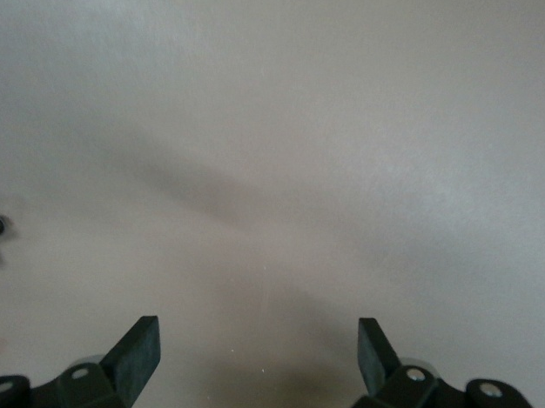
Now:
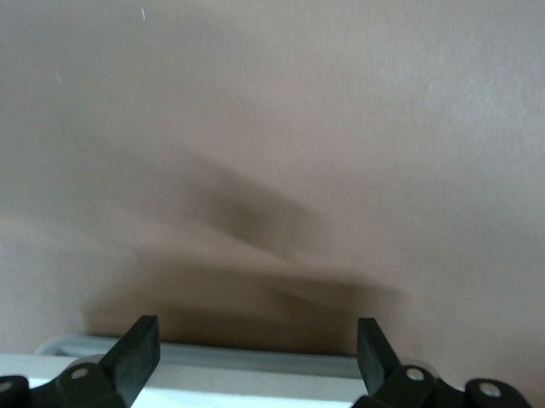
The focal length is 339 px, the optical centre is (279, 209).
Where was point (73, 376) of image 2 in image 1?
on the gripper
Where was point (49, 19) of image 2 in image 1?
[211, 375]
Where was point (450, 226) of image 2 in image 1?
out of view
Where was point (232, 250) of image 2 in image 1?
out of view
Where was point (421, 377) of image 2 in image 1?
on the gripper
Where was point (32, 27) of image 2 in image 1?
[201, 379]
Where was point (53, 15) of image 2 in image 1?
[214, 374]
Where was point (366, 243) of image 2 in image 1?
out of view
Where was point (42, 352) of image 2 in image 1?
out of view
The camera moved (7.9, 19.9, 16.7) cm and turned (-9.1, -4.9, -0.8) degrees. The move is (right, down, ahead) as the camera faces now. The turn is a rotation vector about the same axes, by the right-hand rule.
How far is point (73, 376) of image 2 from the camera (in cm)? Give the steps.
In image 1: it moves with the camera, so can't triangulate
Depth by eye ≈ 10.2 cm
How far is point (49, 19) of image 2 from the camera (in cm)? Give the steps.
In image 1: (211, 375)
Lens distortion: small
With the camera's turn undone = (211, 375) rotated by (9.1, 4.9, 0.8) degrees = (242, 310)
Parallax in y = 310 - 19 = 291 px
Pixels from centre = 310 - 209 = 101 px
Depth = (focal length × move down - pixels from centre × move ahead) / parallax = (339 × 19.9 - 101 × 16.7) / 291 = (6746.1 - 1686.7) / 291 = 5059.4 / 291 = 17.4 cm
